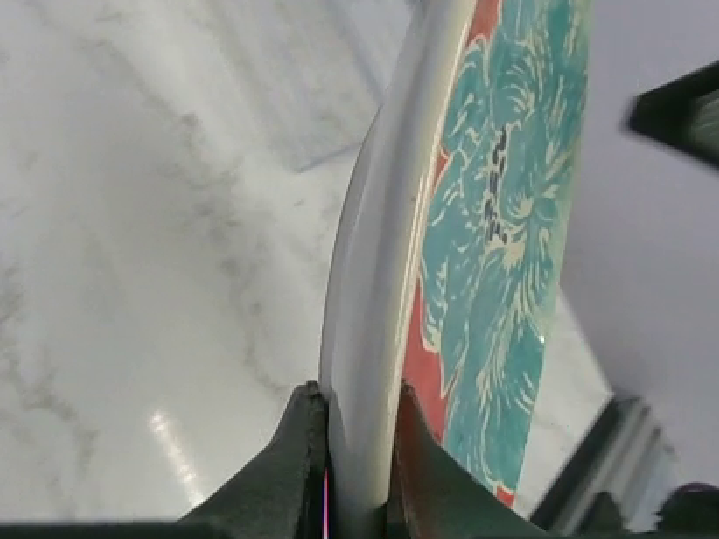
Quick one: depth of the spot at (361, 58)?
roughly 66.9 cm
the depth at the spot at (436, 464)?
roughly 9.6 cm
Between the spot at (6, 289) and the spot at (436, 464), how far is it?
roughly 29.4 cm
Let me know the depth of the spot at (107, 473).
roughly 32.5 cm
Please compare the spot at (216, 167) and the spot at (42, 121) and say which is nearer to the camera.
the spot at (42, 121)
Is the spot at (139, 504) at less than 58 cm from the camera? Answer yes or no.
yes
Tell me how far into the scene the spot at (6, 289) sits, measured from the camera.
roughly 32.8 cm
